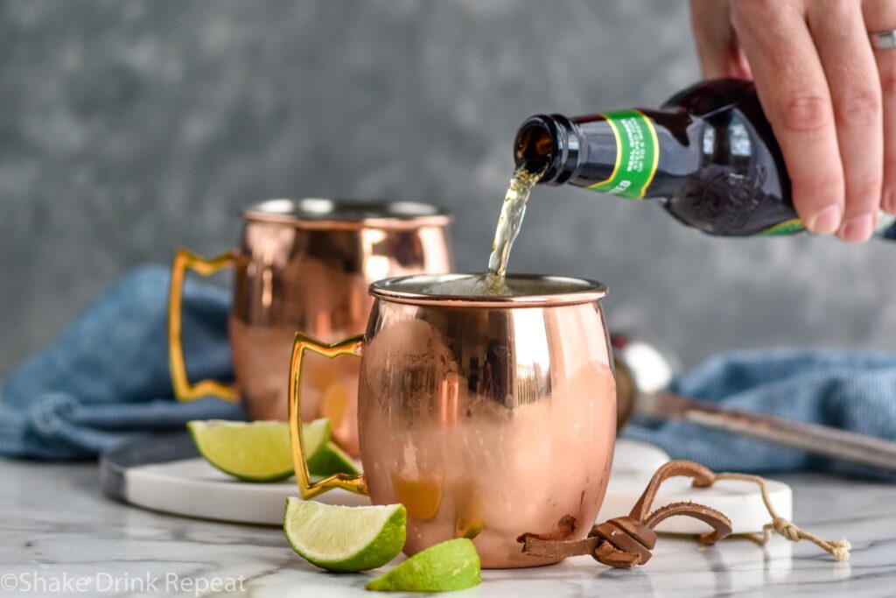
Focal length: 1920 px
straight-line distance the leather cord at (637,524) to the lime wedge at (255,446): 16.5 cm.
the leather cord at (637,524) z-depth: 66.3 cm.
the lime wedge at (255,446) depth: 74.7 cm.
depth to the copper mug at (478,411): 63.2 cm.
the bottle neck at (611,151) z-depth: 71.1 cm.
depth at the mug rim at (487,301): 63.3 cm.
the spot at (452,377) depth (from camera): 63.5 cm.
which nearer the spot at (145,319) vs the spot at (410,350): The spot at (410,350).
